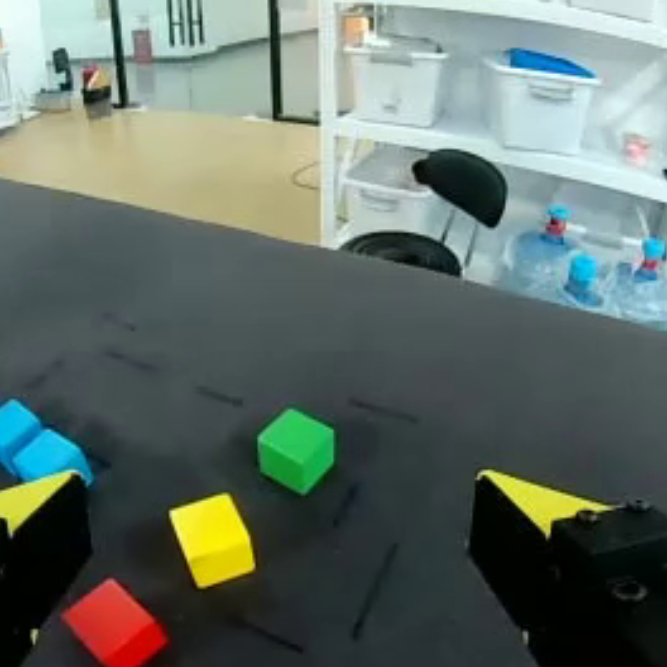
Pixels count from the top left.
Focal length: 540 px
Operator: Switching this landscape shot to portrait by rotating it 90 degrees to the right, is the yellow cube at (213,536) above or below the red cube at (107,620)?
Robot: Below
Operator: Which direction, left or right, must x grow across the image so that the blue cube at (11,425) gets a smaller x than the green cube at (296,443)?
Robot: Right
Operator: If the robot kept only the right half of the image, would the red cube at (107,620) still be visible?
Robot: No
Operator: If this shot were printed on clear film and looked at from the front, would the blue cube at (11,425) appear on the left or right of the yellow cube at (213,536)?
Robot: Left
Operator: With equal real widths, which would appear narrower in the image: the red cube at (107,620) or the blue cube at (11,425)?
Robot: The blue cube
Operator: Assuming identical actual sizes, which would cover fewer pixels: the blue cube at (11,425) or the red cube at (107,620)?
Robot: The blue cube
